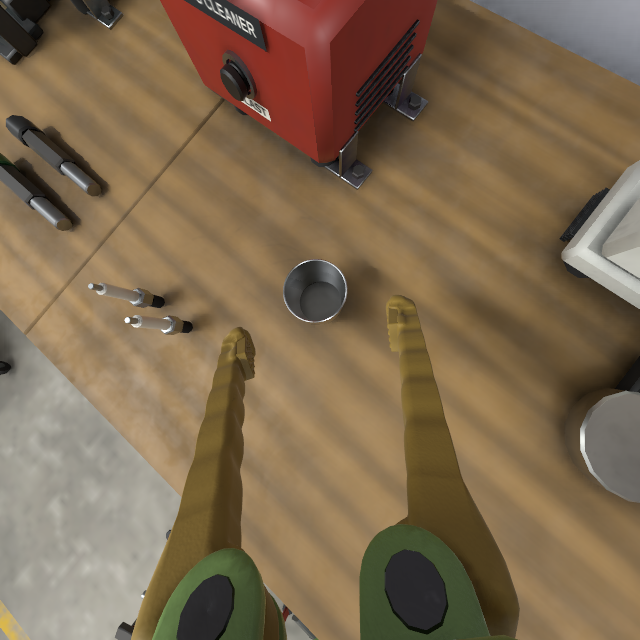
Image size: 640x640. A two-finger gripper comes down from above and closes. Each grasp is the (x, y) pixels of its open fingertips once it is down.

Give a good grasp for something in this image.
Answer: [[51, 174], [73, 148]]

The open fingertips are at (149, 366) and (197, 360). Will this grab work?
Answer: No

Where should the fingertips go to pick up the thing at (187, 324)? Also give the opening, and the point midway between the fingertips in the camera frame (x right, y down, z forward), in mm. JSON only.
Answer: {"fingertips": [[153, 352], [160, 295]], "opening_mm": 58, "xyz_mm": [-163, 4, 239]}

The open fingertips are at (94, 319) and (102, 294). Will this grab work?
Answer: No

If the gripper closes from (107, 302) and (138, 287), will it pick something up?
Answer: Yes

